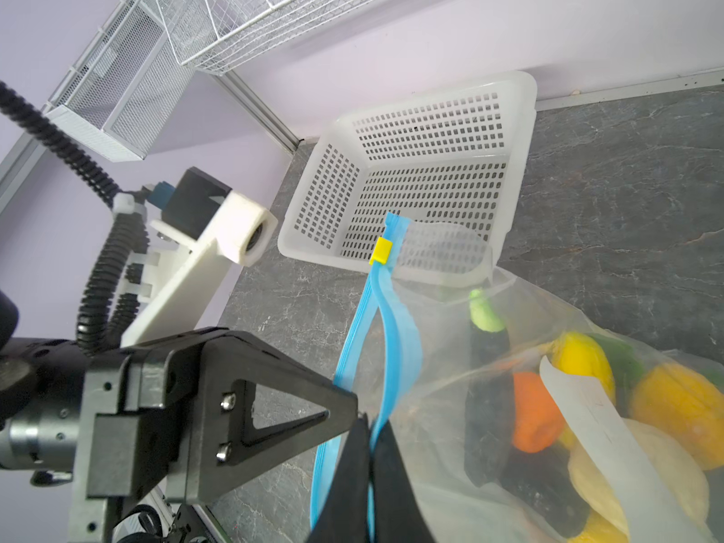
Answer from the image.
- The spot at (x=693, y=313) vs the spot at (x=46, y=165): is the first one nearer the camera? Reply YES or NO.
- YES.
- The spot at (x=692, y=279) vs the spot at (x=423, y=208): is the first one nearer the camera? Reply YES or NO.
- YES.
- The spot at (x=19, y=156) vs the spot at (x=246, y=300): is the first one nearer the camera? Reply YES or NO.
- YES.
- Is the spot at (x=298, y=275) less than 10 inches out from the lens? Reply YES or NO.
- NO.
- distance the spot at (x=246, y=300) and the spot at (x=692, y=279)
In inches, please. Roughly is fine.
- 27 inches.
